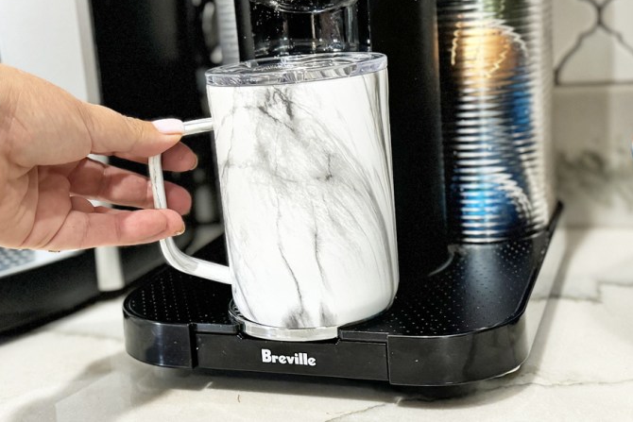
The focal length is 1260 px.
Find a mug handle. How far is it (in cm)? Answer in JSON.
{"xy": [160, 202], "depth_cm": 60.1}
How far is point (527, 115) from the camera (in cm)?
68.7
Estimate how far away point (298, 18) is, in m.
0.62
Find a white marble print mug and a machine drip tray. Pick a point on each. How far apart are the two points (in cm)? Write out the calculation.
White marble print mug: at (299, 194), depth ≈ 55.3 cm
Machine drip tray: at (377, 348), depth ≈ 57.0 cm
Difference across the image ≈ 7.9 cm
Depth difference = 57.0 - 55.3 = 1.7 cm
Straight-line distance = √(difference across the image² + depth difference²) = √(7.9² + 1.7²) = 8.1 cm
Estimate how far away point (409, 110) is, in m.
0.62
